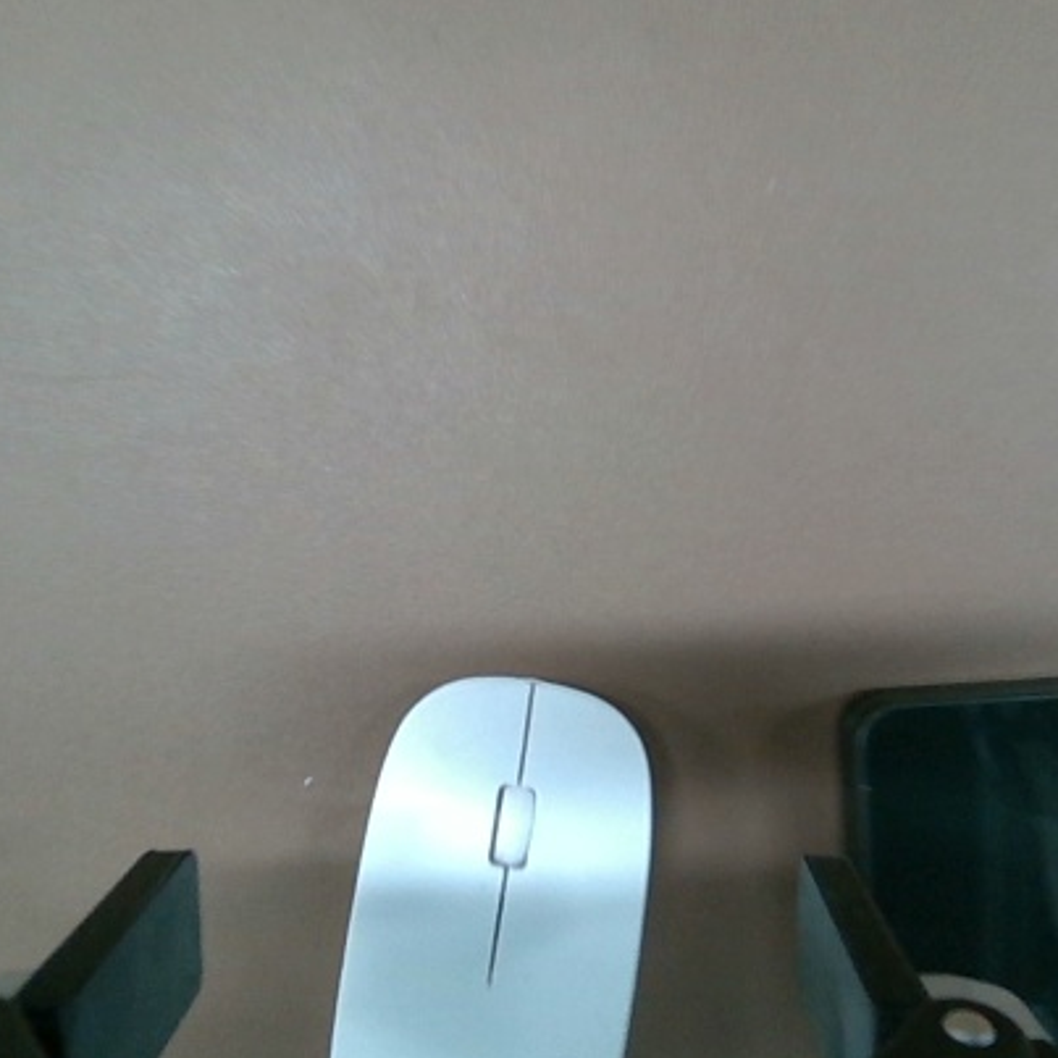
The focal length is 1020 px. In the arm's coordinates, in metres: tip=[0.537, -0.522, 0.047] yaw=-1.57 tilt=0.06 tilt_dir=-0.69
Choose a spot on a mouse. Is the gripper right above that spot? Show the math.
Mouse: pixel (494, 930)
Where the gripper would land: (505, 807)
Offset right in the image: about -0.003 m
Offset up in the image: about -0.023 m
Image right, in the arm's axes = (cos(yaw), sin(yaw)) = (cos(-1.57), sin(-1.57)) = (0.001, -1.000)
Image up, in the arm's axes = (-sin(yaw), cos(yaw)) = (1.000, 0.001)
Move = offset right * image right + offset up * image up = -0.003 * (0.001, -1.000) + (-0.023) * (1.000, 0.001) = (-0.023, 0.003) m
Target = tip + move = (0.537, -0.522) + (-0.023, 0.003) = (0.514, -0.519) m
Distance to move = sqrt((-0.023)^2 + 0.003^2) = 0.023 m
Lined up (within 0.02 m)? 0.023 >= 0.02, so no
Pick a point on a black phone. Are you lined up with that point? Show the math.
Black phone: pixel (1019, 809)
Where the gripper would land: (505, 807)
Offset right in the image: about 0.105 m
Offset up in the image: about -0.006 m
Image right, in the arm's axes = (cos(yaw), sin(yaw)) = (cos(-1.57), sin(-1.57)) = (0.001, -1.000)
Image up, in the arm's axes = (-sin(yaw), cos(yaw)) = (1.000, 0.001)
Move = offset right * image right + offset up * image up = 0.105 * (0.001, -1.000) + (-0.006) * (1.000, 0.001) = (-0.006, -0.105) m
Target = tip + move = (0.537, -0.522) + (-0.006, -0.105) = (0.531, -0.627) m
Distance to move = sqrt((-0.006)^2 + (-0.105)^2) = 0.105 m
Lined up (within 0.02 m)? 0.105 >= 0.02, so no
